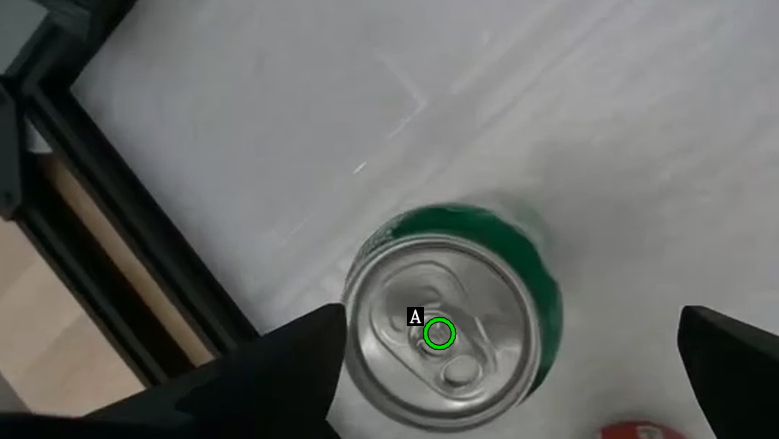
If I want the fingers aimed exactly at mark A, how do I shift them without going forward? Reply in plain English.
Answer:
Before approaching mark A, the arm must first move 0.5 inches left and 0.2 inches down.
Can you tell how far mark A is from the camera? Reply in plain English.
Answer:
Mark A lies at roughly 4.7 inches from the camera.
